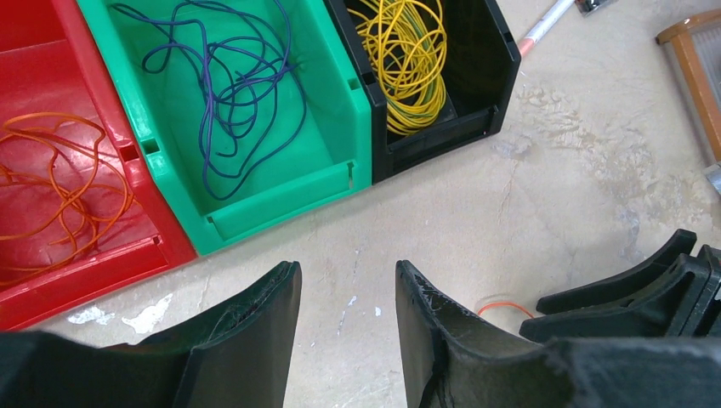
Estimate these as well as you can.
Input: closer to camera: the surface at [248, 357] or the surface at [193, 286]?
Output: surface at [248, 357]
Input: What is the distance between the camera and the surface at [422, 169] (centimetres)? Number only.
Output: 30.6
Input: Is the surface at [672, 323] less than 36 centimeters out from the lens? Yes or no?
Output: yes
Input: How much distance separates the camera from the surface at [672, 308] (centimetres)? Number only.
Output: 21.0
Input: Length of the straight line joining the surface at [555, 209] and the surface at [243, 119] (centimetres)? Number only.
Output: 28.5
Input: Quick one: depth of the surface at [243, 119] (centimetres)? Number only.
Output: 26.4
Input: Please report the distance between the lens and the surface at [555, 209]. (in centimetres) Number only.
Output: 34.1
Input: Quick check: how far is the surface at [193, 286] from the surface at [672, 323] (centimetres)? Number only.
Output: 29.5
